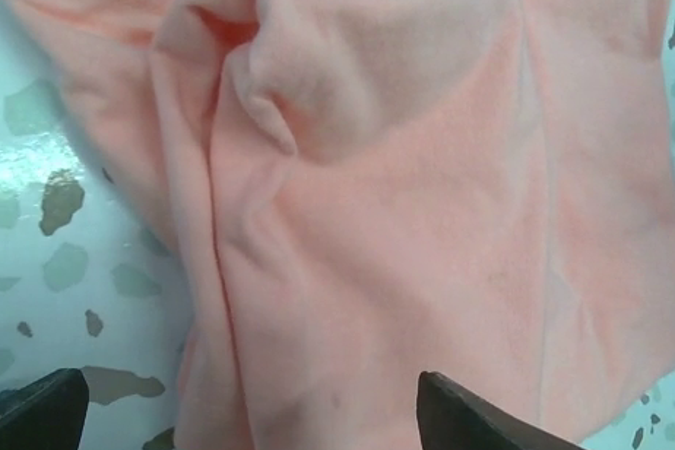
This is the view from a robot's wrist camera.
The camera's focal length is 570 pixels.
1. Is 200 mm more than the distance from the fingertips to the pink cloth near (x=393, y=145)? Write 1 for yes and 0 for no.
1
